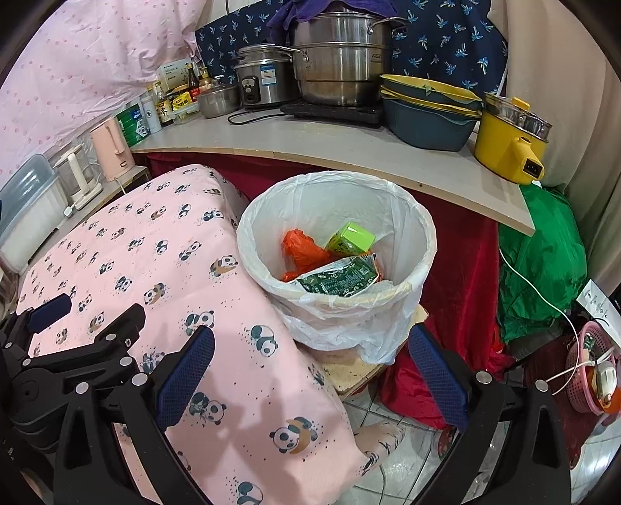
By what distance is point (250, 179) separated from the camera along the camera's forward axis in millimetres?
655

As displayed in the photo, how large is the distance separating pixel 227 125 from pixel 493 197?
2.405 ft

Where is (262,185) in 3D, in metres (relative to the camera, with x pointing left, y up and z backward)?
(0.142, 0.217, -0.658)

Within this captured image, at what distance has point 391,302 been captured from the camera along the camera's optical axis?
220mm

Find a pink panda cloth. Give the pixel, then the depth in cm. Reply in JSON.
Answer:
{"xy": [155, 253], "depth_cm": 30.7}

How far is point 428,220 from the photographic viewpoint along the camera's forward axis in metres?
0.292

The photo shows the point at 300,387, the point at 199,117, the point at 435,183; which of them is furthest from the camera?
the point at 199,117

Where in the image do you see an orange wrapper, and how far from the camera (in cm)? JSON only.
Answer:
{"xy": [305, 249], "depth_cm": 39.0}

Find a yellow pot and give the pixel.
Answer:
[509, 136]

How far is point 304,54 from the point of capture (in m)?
0.422

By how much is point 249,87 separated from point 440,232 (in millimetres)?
748

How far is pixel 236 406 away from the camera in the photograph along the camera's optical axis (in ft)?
0.554

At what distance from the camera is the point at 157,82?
2.327 feet

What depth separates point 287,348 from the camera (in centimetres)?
21.2

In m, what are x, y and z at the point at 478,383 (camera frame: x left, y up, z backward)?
(-0.057, -0.042, -0.060)

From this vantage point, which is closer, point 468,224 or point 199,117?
point 468,224

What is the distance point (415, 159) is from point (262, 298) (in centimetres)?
36.6

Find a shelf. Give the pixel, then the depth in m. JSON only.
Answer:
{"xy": [349, 155], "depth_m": 0.400}

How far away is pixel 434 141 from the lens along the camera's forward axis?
16.03 inches

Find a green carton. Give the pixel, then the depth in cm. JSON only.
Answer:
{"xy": [351, 237], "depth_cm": 31.5}

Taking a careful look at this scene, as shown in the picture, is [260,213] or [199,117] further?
[199,117]

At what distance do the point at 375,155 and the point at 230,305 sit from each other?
1.163ft

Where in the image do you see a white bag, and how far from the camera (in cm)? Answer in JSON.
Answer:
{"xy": [411, 249], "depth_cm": 32.6}
